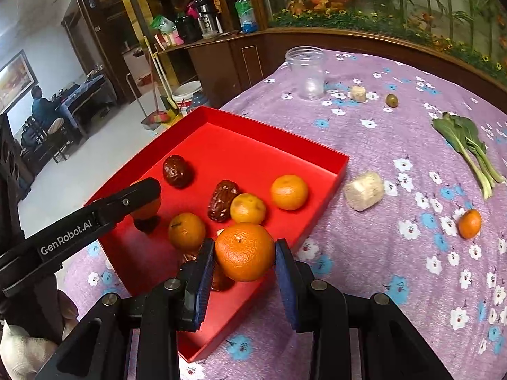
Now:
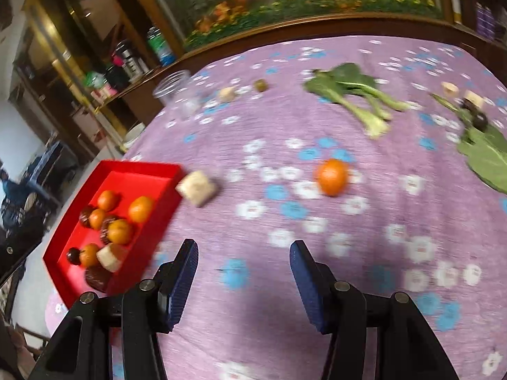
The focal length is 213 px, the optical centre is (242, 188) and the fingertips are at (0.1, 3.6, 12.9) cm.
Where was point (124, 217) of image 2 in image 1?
[246, 190]
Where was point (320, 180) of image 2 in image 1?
[463, 223]
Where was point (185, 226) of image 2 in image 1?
[343, 228]
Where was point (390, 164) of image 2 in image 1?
[493, 225]
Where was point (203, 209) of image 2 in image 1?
[363, 215]
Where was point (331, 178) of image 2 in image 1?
[475, 226]
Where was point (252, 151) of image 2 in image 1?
[401, 169]
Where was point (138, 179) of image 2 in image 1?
[258, 146]
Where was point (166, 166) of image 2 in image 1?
[331, 152]
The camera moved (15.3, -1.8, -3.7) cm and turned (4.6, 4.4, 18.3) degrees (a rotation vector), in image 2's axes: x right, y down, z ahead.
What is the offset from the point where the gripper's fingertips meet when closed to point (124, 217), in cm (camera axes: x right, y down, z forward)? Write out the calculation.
Same point in image 1: (246, 190)
Lens distortion: too large to triangulate
Depth ≈ 27.1 cm
Right of the camera ≈ -17.0 cm
Down from the camera ≈ 4.1 cm
From the fingertips = (right, down, depth) − fingertips = (-17.0, 4.1, 27.1) − (0.1, 3.6, 12.9) = (-17.1, 0.5, 14.2) cm
Would closing now pinch that exact spot? no
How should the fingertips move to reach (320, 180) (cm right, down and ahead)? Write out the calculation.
Same point in image 1: (463, 223)
Lens distortion: too large to triangulate
Depth ≈ 17.0 cm
Right of the camera ≈ 6.6 cm
Down from the camera ≈ -0.7 cm
From the fingertips = (right, down, depth) − fingertips = (6.6, -0.7, 17.0) − (0.1, 3.6, 12.9) = (6.5, -4.3, 4.1) cm
Would closing now pinch that exact spot? no
